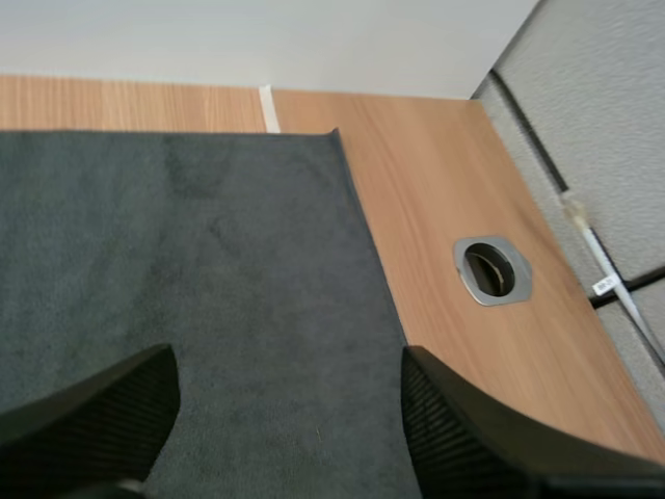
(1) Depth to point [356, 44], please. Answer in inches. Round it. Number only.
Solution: 15
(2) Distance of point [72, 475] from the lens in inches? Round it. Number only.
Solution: 3
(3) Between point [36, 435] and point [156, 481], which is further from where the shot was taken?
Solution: point [156, 481]
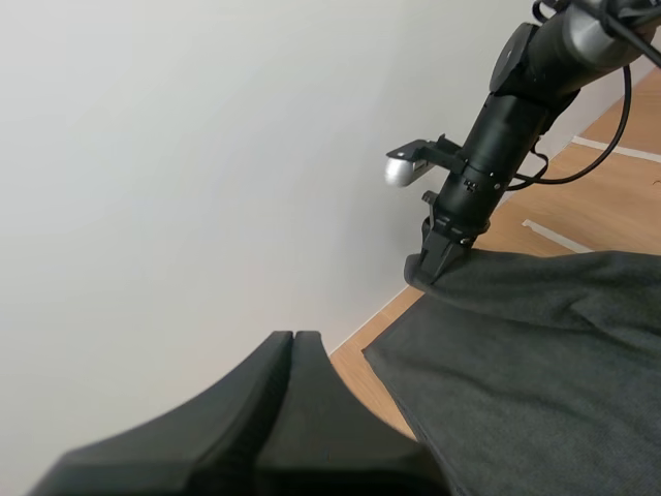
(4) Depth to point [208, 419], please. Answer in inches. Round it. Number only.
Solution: 3
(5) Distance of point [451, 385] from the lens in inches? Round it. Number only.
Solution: 19
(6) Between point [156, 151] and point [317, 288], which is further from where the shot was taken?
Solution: point [317, 288]
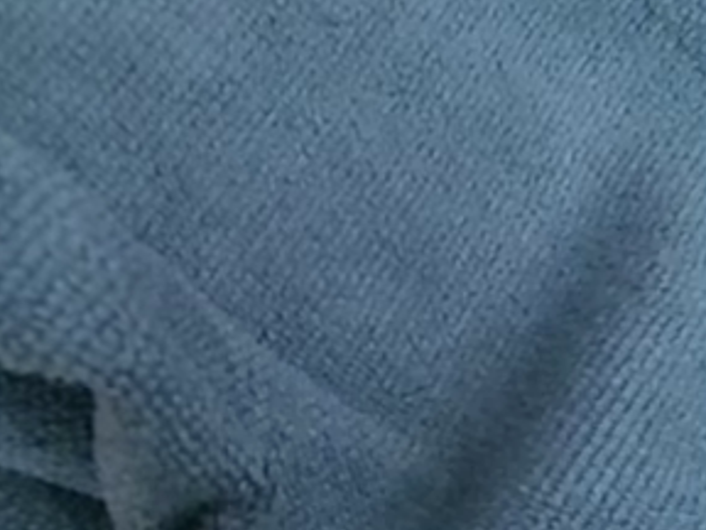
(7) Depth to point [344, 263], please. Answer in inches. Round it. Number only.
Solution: 6
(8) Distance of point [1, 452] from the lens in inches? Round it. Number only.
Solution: 5
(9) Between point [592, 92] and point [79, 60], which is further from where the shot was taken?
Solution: point [592, 92]
